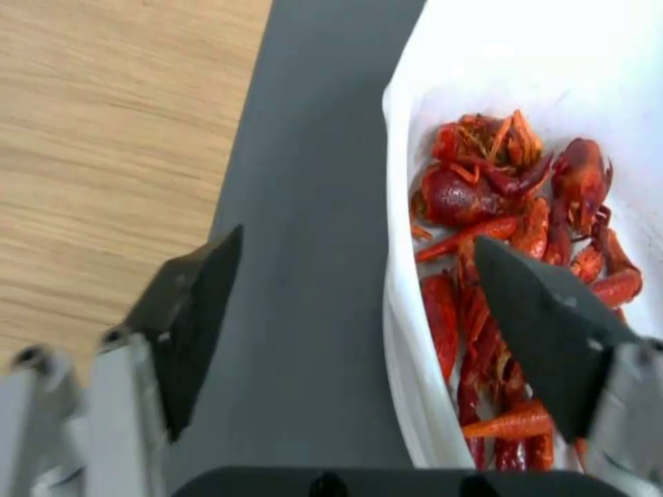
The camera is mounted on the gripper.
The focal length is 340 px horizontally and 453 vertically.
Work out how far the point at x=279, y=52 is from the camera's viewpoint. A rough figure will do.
0.25 meters.
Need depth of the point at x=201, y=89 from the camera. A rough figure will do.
0.24 meters.
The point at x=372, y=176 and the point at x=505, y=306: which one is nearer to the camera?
The point at x=505, y=306.
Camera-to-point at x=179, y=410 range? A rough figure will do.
0.09 meters.
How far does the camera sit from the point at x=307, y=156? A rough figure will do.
0.23 meters.
